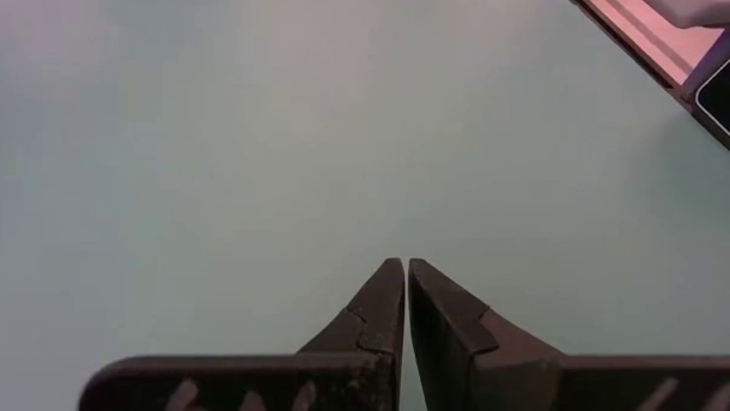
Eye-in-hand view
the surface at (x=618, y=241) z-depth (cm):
15.1
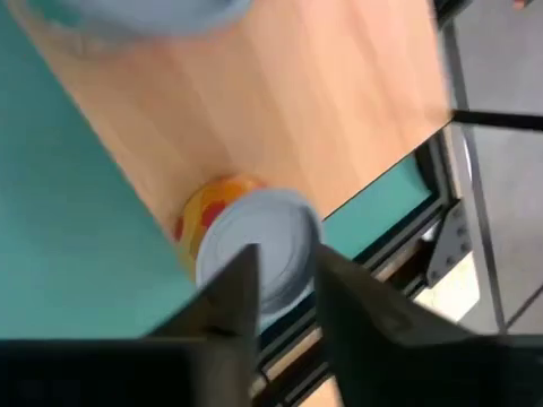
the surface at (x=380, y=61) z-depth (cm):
20.8
